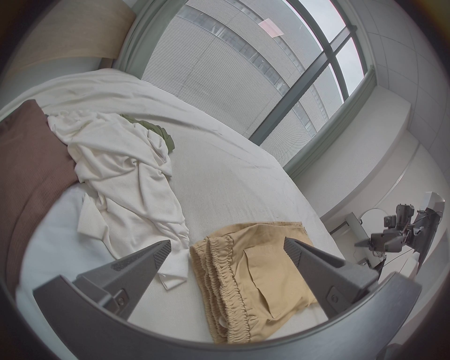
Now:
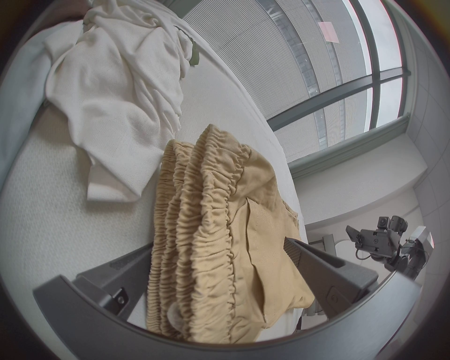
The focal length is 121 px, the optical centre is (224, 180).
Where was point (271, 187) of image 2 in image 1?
[261, 230]
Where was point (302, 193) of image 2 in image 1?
[309, 187]
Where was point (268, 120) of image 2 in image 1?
[253, 134]
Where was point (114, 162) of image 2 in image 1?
[172, 271]
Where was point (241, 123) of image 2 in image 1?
[226, 175]
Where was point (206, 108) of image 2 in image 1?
[196, 190]
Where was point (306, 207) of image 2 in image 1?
[318, 198]
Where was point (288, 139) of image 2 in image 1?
[276, 144]
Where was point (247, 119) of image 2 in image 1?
[230, 164]
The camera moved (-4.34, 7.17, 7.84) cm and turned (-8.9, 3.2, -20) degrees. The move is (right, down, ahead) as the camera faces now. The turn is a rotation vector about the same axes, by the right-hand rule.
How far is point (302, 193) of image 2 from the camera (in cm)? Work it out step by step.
Same point in image 1: (309, 187)
Lens distortion: too large to triangulate
Depth: about 172.1 cm
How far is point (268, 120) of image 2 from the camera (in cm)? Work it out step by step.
Same point in image 1: (253, 134)
Lens distortion: too large to triangulate
Depth: about 128.8 cm
